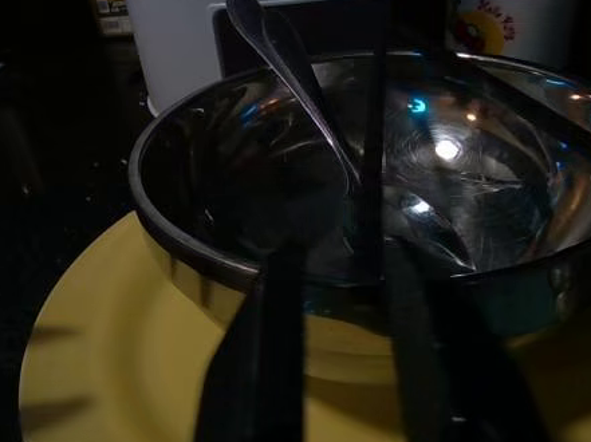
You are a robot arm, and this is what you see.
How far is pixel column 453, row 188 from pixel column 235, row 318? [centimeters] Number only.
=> 14.2
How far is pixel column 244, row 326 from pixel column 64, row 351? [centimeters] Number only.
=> 13.3
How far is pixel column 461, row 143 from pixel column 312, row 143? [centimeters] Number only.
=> 6.4
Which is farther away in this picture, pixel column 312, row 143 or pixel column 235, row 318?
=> pixel column 312, row 143
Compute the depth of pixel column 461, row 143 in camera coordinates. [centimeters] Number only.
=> 21.3
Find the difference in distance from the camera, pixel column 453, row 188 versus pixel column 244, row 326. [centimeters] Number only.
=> 12.4
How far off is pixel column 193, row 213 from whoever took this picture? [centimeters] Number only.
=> 19.3
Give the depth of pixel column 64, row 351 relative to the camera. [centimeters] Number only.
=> 19.0
